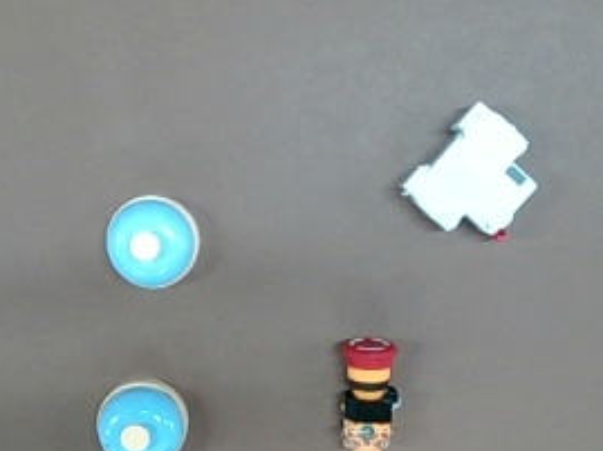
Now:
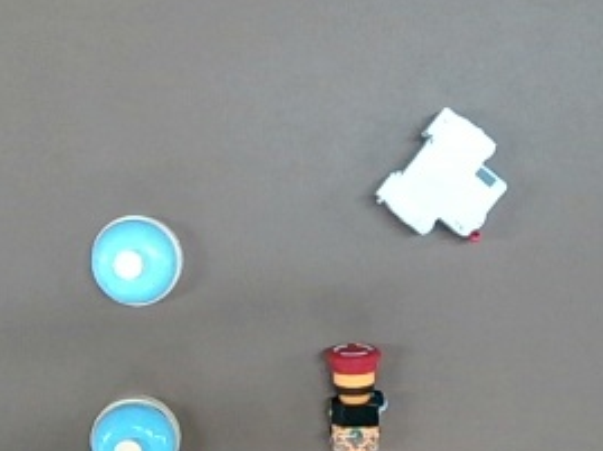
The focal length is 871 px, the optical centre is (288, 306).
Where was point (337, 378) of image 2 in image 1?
[351, 372]
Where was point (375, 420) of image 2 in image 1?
[388, 417]
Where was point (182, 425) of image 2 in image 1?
[191, 411]
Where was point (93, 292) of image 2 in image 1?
[106, 272]
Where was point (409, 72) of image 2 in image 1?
[442, 63]
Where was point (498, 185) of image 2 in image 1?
[528, 184]
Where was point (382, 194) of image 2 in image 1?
[408, 187]
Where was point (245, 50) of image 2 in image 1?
[275, 31]
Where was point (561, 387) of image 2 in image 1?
[578, 392]
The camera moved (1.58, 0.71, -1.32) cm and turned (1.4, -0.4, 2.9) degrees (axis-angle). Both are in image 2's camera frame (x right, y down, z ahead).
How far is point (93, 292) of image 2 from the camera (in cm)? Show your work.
Same point in image 1: (106, 272)
Lens distortion: small
Corrected for the turn = (106, 272) rotated by (-1.4, 0.4, -2.9) degrees = (111, 302)
Disparity in x = 111 − 93 = 18 px
Pixels from centre = 111 − 288 = -177 px
Depth = (focal length × move right − pixels from centre × move ahead) / disparity = (871 × 1.58 − (-177) × (-1.32)) / 18 = (1376.18 − 233.64) / 18 = 1142.54 / 18 = 63.5 cm
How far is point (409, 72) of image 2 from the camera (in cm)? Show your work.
Same point in image 1: (442, 63)
Lens distortion: small
Corrected for the turn = (442, 63) rotated by (-1.4, 0.4, -2.9) degrees = (435, 78)
Disparity in x = 435 − 409 = 26 px
Pixels from centre = 435 − 288 = 147 px
Depth = (focal length × move right − pixels from centre × move ahead) / disparity = (871 × 1.58 − 147 × (-1.32)) / 26 = (1376.18 − (-194.04)) / 26 = 1570.22 / 26 = 60.4 cm
